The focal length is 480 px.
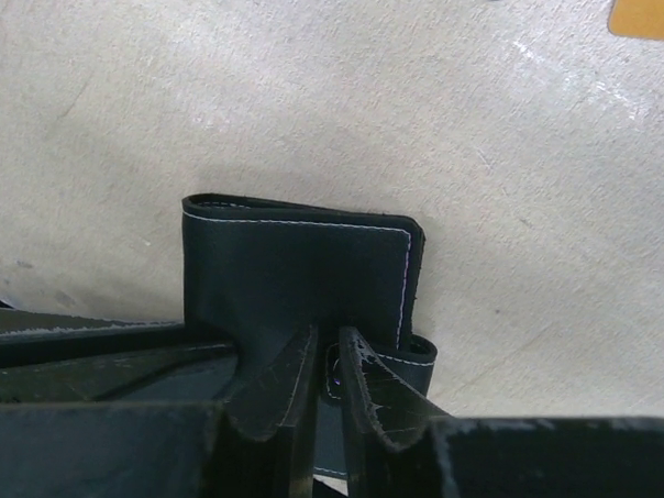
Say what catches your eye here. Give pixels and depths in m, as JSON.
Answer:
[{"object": "holder", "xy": [290, 263], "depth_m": 0.154}]

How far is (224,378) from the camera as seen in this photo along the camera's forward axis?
0.169m

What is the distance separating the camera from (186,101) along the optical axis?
0.150 metres

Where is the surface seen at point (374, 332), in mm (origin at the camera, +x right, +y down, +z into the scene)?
(14, 28, 158)

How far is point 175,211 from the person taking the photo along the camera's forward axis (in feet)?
0.544

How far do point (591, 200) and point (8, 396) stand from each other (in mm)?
160

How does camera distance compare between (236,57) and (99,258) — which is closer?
(236,57)

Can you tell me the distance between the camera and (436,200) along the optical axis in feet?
0.479

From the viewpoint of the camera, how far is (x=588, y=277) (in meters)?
0.146

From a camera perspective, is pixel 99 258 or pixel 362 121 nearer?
pixel 362 121

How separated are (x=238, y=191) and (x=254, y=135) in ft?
0.065

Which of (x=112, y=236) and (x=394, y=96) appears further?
(x=112, y=236)

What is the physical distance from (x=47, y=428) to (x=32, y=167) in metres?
0.169

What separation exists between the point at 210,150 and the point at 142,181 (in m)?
0.029

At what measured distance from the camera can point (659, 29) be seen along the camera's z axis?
0.117 metres

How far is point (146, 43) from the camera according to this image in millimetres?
145

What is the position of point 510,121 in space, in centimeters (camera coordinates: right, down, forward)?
(5.0, -3.6, 13.3)

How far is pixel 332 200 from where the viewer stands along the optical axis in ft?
0.502
